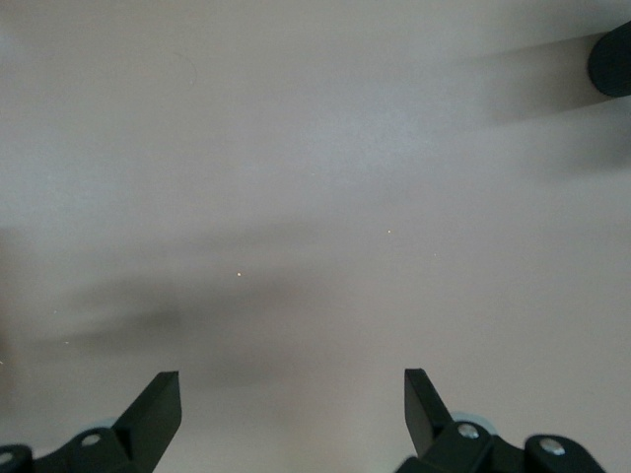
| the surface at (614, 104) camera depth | 556mm |
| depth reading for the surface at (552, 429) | 643mm |
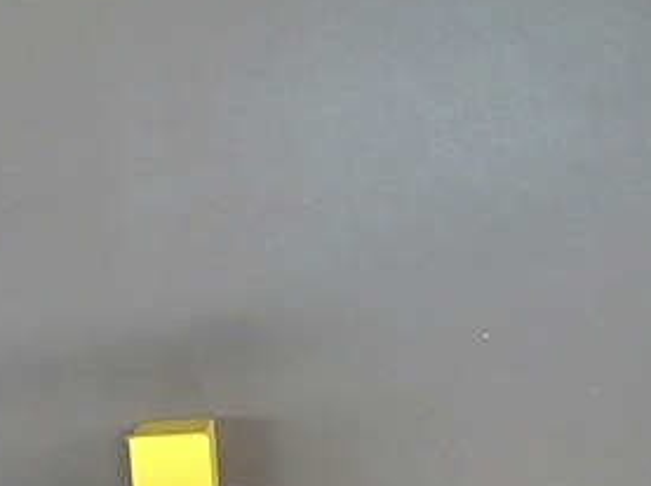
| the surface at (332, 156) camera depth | 586mm |
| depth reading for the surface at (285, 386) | 592mm |
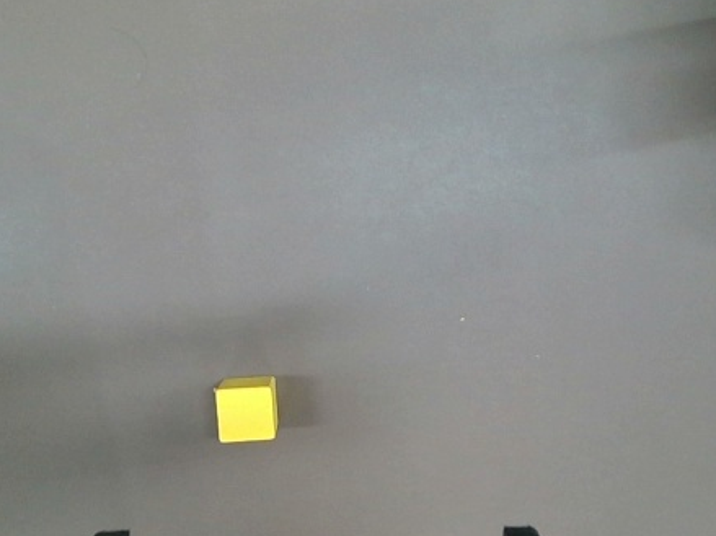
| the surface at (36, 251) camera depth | 590mm |
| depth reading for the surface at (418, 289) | 594mm |
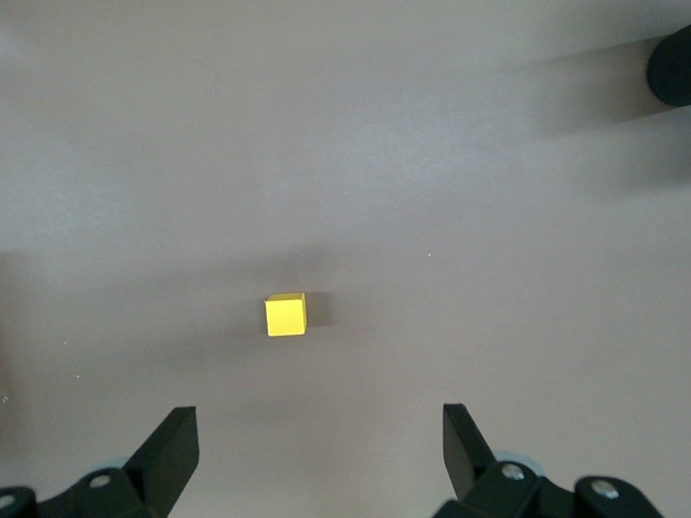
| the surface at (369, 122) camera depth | 565mm |
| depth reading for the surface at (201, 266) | 601mm |
